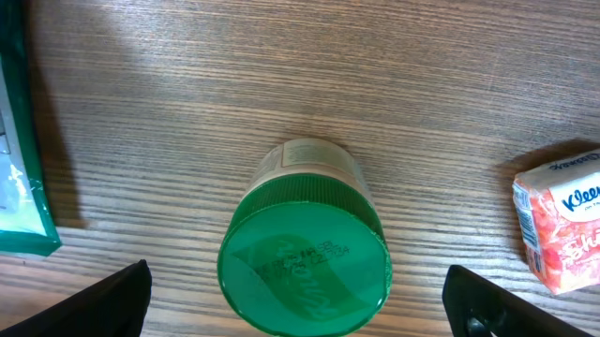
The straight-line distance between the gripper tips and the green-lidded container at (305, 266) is 1.5 cm.
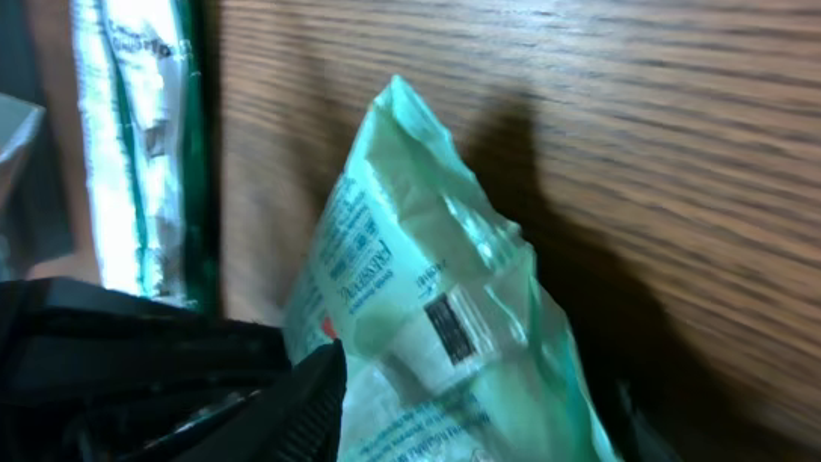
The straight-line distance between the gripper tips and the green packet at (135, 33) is 17.6 cm.
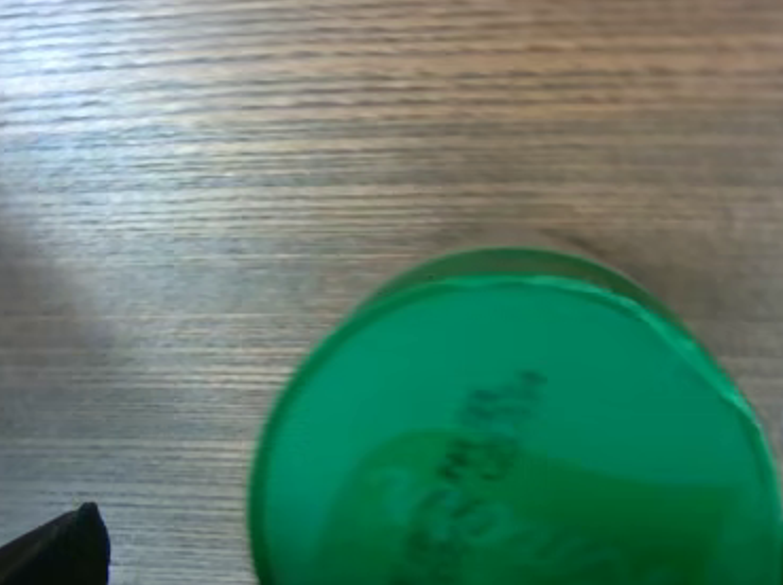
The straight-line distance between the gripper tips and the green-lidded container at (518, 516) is 1.7 cm.
